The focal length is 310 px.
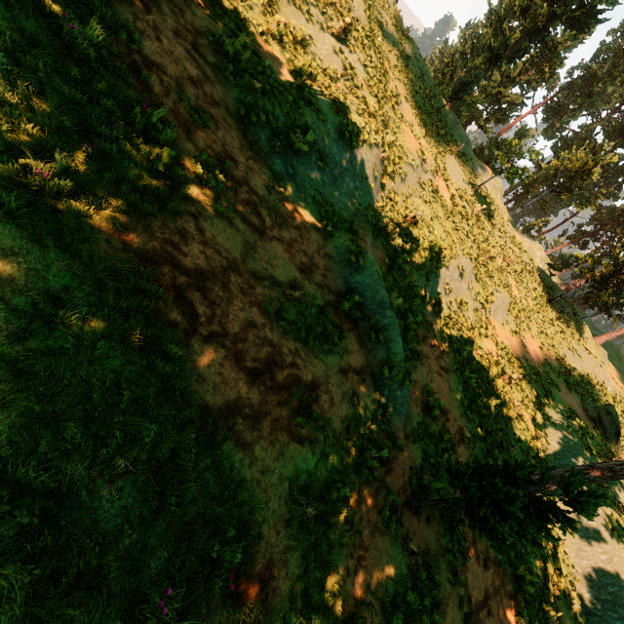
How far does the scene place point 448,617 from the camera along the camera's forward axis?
664 centimetres

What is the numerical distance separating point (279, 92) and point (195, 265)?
6.53 m

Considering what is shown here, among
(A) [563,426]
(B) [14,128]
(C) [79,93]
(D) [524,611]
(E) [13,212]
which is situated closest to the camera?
(E) [13,212]

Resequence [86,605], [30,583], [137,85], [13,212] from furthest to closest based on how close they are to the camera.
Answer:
[137,85]
[13,212]
[86,605]
[30,583]

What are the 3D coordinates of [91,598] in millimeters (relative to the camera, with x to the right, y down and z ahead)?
(-1868, 2420, 2639)

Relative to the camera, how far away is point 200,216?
212 inches

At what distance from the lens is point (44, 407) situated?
8.38 feet

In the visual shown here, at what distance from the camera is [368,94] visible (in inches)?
479

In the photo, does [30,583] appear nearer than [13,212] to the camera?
Yes

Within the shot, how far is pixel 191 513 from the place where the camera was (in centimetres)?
355

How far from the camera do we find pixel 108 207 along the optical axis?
4086mm

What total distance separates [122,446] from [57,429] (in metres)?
0.57

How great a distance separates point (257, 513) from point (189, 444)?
1.51 metres

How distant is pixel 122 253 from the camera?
13.1ft

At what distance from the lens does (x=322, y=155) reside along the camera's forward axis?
9.02 metres

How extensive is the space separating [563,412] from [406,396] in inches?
537

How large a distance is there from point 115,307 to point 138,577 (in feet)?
8.84

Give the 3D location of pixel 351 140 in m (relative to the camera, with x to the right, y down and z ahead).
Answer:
(1.23, -5.31, 9.69)

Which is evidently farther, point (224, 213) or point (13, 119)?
point (224, 213)

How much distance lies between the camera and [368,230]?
1042cm

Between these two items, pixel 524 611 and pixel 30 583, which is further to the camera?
pixel 524 611

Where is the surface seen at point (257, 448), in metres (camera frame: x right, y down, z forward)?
(-0.80, 2.03, 4.63)

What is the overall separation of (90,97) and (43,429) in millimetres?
4439
